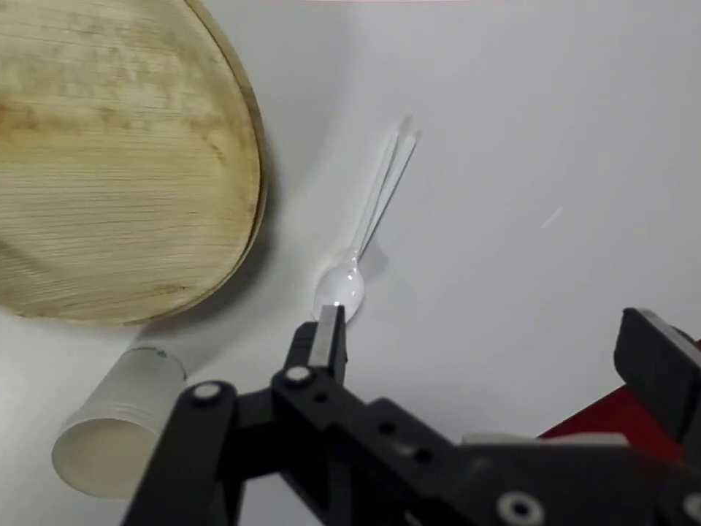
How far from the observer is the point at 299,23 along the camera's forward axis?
0.335 metres

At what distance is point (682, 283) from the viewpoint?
45.8 cm

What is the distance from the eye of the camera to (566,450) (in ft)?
0.276

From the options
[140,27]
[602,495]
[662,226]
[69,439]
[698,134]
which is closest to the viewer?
[602,495]

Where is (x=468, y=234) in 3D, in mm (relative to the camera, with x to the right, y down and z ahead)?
(100, -24, 415)

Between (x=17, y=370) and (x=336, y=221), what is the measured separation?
294 mm

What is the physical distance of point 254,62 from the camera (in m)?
0.343

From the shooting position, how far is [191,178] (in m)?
0.345

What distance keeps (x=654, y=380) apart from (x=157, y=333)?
1.265 feet

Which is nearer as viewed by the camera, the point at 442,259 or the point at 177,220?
the point at 177,220

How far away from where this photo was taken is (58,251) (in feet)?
1.201

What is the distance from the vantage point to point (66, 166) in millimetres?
341

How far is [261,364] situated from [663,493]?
0.407 metres

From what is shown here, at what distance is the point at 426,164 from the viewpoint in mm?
385

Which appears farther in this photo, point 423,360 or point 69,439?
point 423,360

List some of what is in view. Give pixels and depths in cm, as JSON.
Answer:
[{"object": "stacked plates", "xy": [102, 167], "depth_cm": 34.3}, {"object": "whitish cup", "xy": [129, 410], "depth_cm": 34.7}]

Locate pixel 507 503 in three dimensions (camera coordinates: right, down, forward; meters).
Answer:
(0.022, 0.034, 0.070)

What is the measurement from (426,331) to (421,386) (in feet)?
0.211
